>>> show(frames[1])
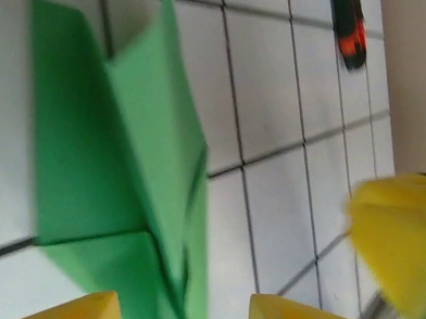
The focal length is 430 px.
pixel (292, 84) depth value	35 cm
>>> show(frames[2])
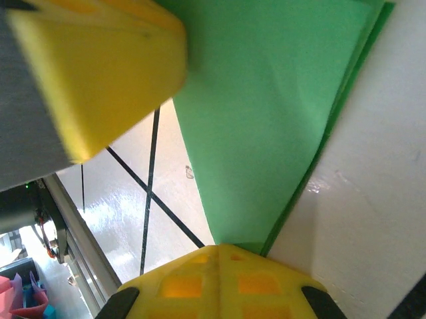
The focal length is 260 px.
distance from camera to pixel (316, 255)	7 cm
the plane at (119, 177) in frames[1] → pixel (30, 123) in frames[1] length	5 cm
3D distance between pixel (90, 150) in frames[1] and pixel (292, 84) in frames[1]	21 cm
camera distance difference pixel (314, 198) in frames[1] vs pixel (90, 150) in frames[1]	20 cm
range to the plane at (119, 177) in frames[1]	19 cm
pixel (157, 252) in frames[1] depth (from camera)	20 cm
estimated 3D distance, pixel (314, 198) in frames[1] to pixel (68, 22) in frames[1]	27 cm
